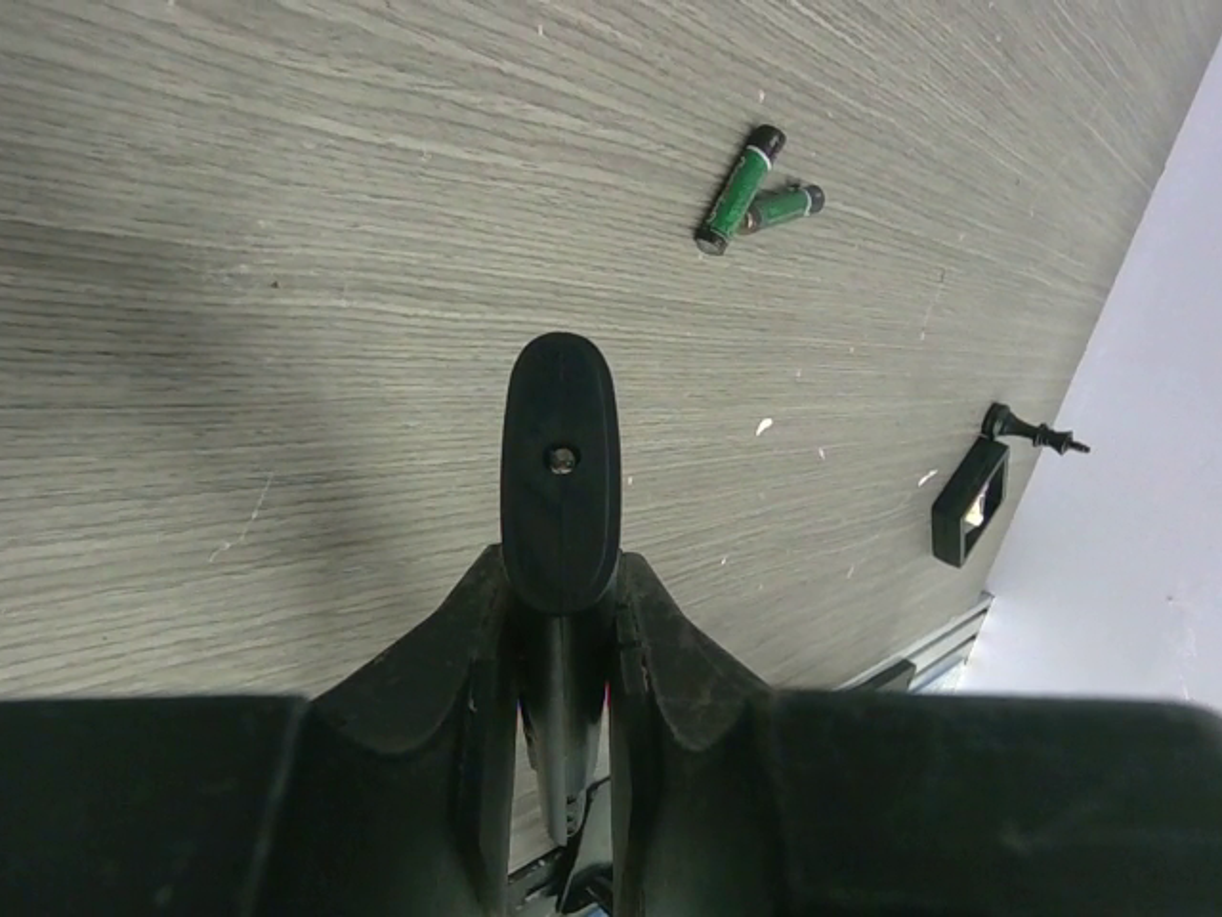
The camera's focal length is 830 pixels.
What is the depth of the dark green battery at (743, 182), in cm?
25.9
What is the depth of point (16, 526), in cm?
15.1
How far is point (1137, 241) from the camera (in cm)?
68.8
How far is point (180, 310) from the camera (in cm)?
15.8
